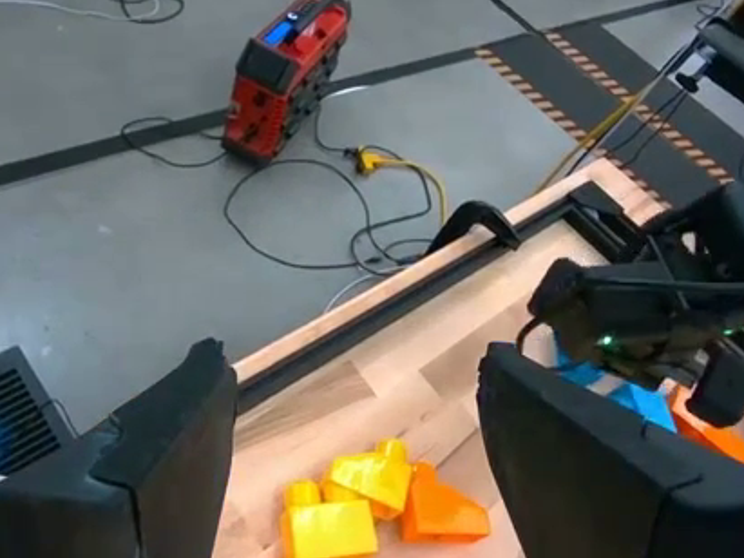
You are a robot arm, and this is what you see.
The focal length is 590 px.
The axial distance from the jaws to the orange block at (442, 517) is 0.26 m.
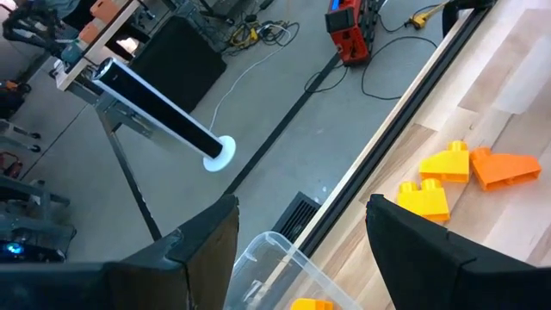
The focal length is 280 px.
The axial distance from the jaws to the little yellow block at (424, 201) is 0.26 m.
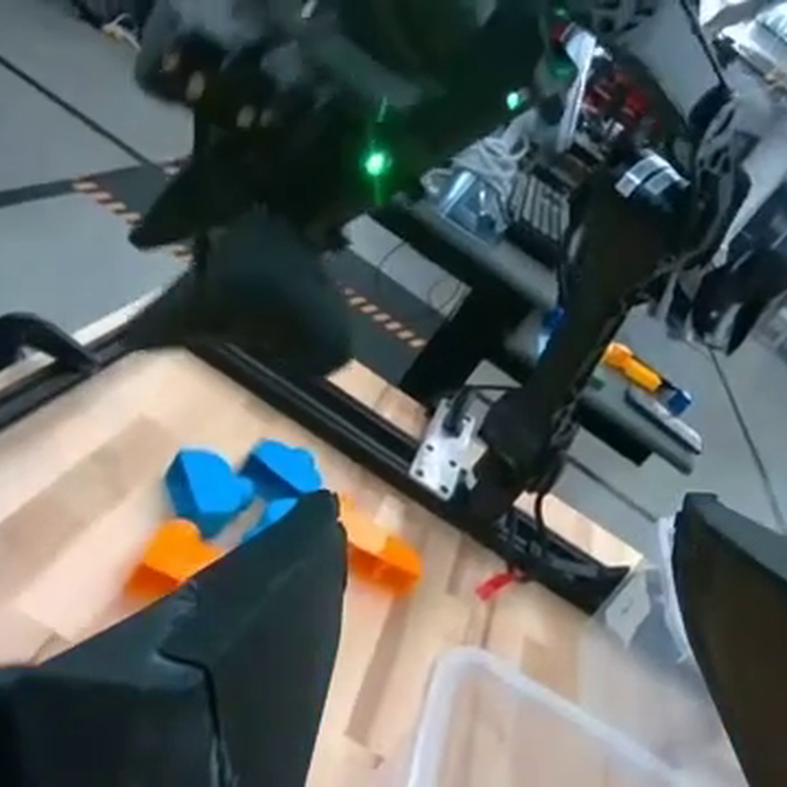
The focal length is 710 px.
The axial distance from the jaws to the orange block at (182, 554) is 0.32 m.
